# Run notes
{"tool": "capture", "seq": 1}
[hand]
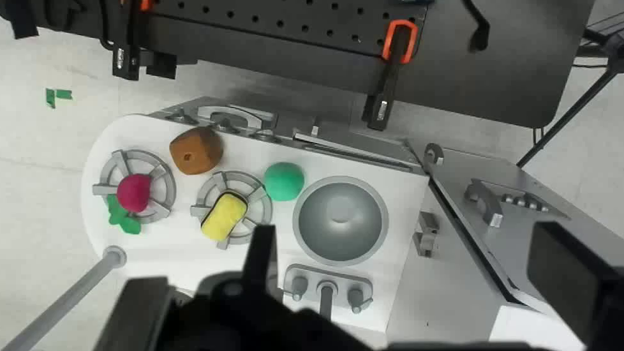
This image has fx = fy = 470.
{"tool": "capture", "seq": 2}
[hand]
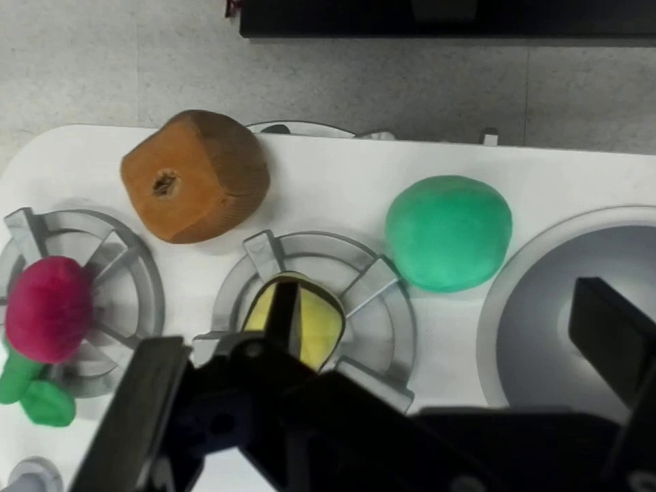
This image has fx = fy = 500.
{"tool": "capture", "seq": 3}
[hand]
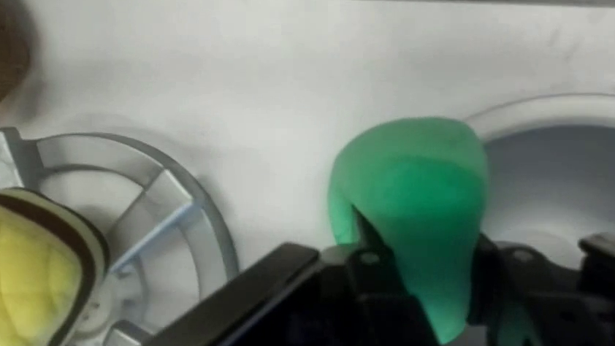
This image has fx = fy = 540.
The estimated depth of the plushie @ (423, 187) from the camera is 5.8 inches.
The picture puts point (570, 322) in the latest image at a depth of 3.8 inches.
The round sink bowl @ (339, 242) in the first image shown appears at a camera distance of 31.9 inches.
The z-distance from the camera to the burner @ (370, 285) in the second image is 11.6 inches.
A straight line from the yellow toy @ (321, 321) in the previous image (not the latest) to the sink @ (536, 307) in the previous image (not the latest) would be 5.2 inches long.
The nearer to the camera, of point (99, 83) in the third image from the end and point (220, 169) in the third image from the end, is point (220, 169) in the third image from the end.
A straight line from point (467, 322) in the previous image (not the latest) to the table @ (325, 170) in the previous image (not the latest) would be 5.2 inches long.
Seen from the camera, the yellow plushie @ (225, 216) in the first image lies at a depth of 29.4 inches.
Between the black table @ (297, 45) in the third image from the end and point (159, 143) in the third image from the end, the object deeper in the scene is point (159, 143) in the third image from the end.
